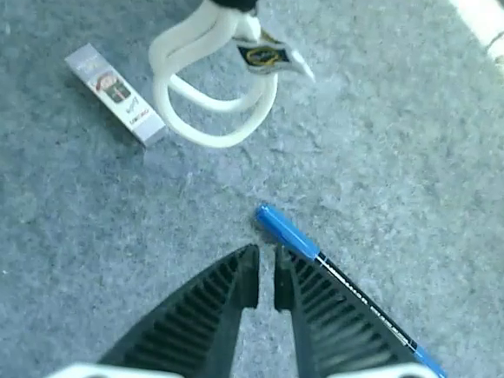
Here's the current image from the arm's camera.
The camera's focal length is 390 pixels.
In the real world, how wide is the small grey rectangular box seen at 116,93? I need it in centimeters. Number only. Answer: 1.6
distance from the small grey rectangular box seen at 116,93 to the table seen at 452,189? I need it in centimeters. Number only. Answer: 20.4
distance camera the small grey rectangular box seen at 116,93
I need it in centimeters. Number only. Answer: 20.2
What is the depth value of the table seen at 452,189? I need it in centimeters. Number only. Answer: 24.8
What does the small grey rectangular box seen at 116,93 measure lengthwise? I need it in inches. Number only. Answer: 2.4
